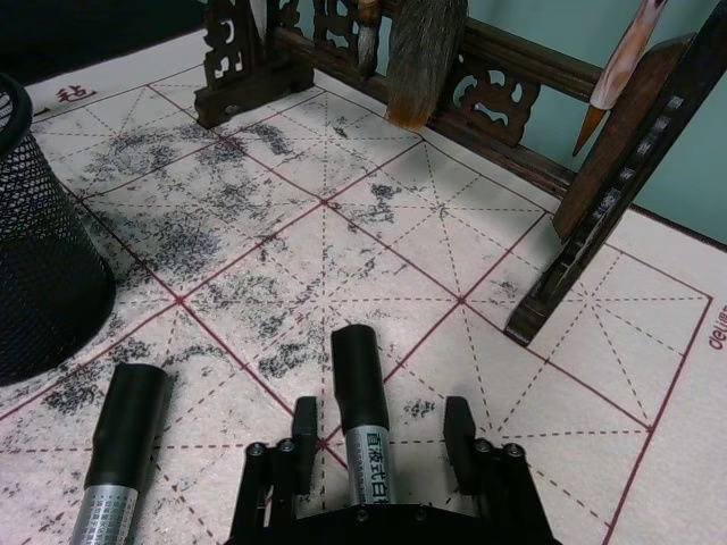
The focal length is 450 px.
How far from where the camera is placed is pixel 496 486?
0.423 ft

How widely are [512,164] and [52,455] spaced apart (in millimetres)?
235

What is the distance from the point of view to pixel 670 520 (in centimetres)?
16.7

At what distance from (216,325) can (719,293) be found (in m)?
0.268

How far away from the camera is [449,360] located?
207mm

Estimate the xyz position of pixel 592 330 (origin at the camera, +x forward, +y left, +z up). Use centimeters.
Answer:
(22.3, -11.6, -2.9)

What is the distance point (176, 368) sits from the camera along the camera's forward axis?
19.5 cm

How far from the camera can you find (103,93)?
333 millimetres

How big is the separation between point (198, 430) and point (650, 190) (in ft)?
0.976

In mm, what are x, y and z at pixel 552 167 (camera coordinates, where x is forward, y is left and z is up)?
(209, -90, 50)

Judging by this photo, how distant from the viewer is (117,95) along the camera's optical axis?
33.2 cm

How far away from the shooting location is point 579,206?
20.1cm

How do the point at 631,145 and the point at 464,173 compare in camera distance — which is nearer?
the point at 631,145

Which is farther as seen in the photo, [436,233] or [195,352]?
[436,233]

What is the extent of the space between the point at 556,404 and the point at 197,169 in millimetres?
243

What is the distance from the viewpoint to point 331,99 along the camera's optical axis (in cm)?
34.9
